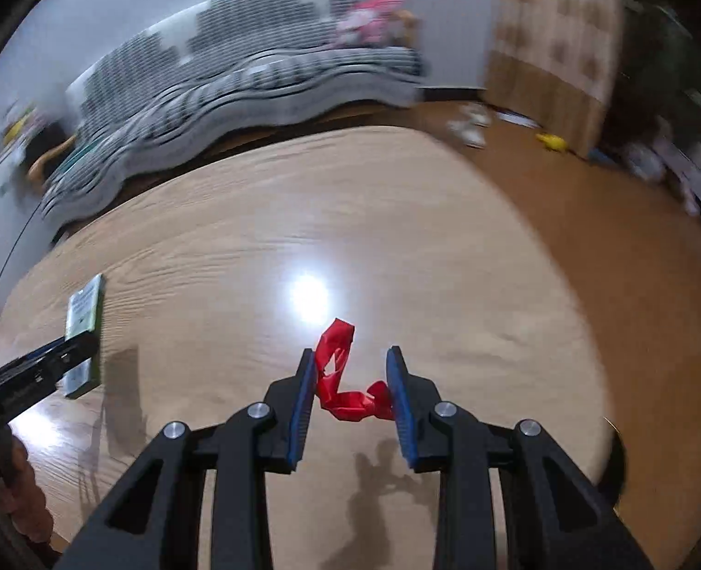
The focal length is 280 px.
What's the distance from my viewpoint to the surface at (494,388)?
~16.6 cm
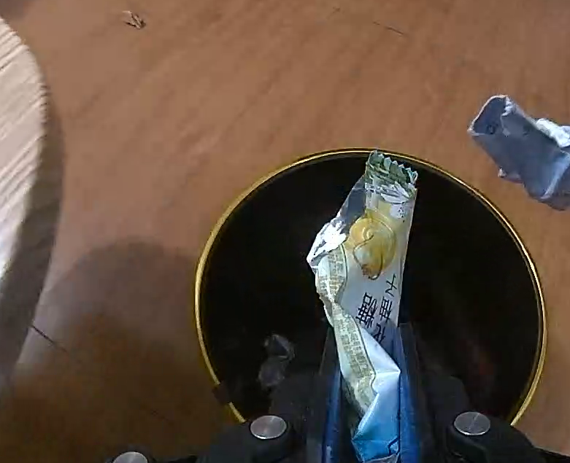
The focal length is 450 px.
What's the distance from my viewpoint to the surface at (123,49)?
~76.9 cm
